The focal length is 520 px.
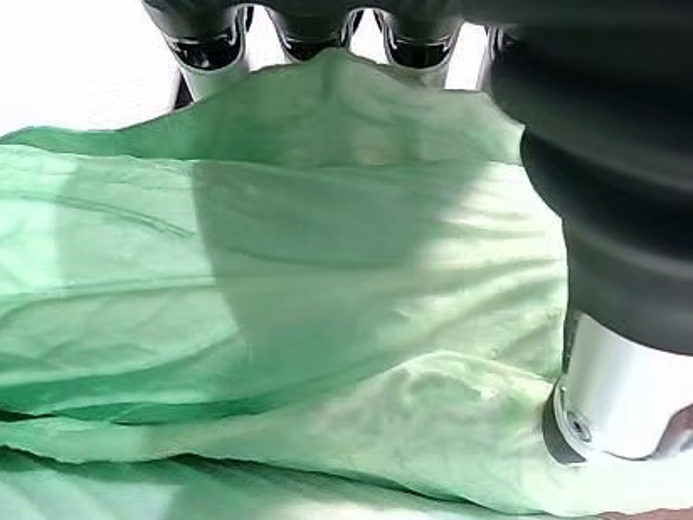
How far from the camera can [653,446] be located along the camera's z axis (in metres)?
0.08

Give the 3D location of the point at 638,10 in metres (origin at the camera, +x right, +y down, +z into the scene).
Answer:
(0.026, -0.022, 0.048)

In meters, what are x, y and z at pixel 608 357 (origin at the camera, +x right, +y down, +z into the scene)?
(0.037, 0.014, 0.073)

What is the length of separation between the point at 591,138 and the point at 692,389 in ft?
0.13

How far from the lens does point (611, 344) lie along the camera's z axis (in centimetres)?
7.1

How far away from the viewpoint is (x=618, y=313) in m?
0.07

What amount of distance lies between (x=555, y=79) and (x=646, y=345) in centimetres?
3.7

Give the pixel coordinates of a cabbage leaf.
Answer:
[241, 300]

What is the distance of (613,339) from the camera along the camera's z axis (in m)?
0.07

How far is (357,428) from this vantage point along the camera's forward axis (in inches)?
4.30

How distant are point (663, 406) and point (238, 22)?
0.10 m

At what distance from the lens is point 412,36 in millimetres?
111

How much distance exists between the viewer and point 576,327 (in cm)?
7.8

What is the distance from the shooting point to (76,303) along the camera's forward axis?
110 mm
